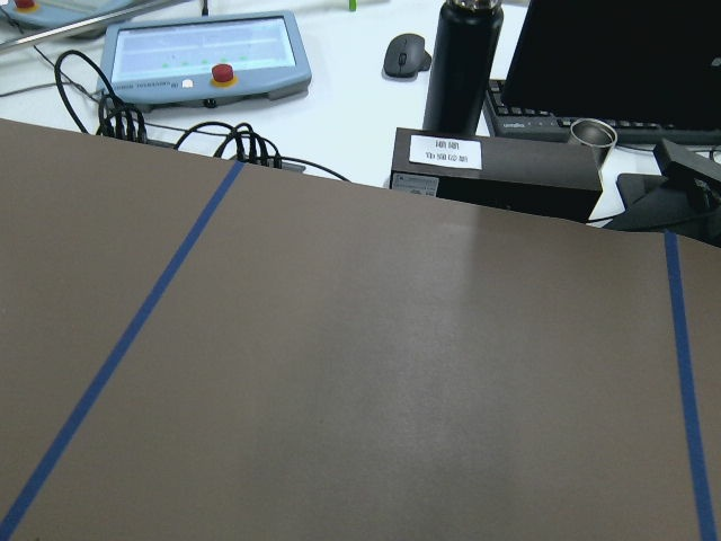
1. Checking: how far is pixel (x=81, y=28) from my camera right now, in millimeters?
Its depth is about 799 mm.
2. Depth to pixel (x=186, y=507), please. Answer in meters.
Roughly 0.309 m.
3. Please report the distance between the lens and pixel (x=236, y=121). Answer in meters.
Roughly 0.718 m.
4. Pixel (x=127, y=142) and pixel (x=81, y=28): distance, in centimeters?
The distance is about 41.8 cm.
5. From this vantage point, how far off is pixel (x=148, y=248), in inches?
Pixel (x=148, y=248) sits about 17.1 in away.
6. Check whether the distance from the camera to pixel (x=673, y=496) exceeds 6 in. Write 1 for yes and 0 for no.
1
